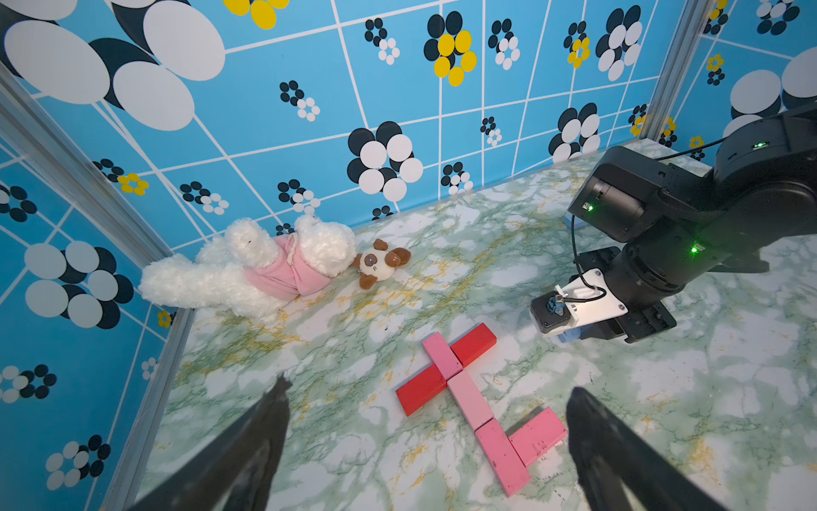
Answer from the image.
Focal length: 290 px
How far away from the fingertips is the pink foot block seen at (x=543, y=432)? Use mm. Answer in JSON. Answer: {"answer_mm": 302}
